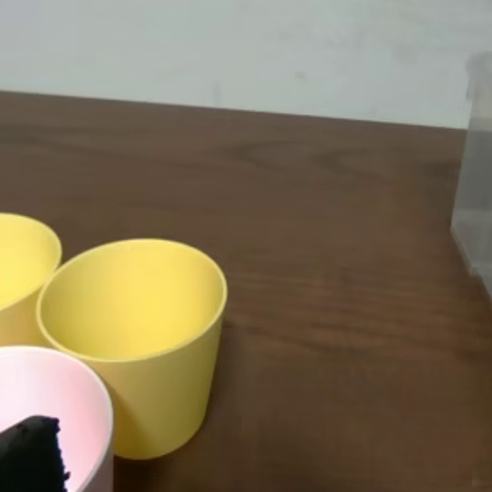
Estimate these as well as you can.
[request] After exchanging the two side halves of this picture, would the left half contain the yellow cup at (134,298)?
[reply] no
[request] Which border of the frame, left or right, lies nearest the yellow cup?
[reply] left
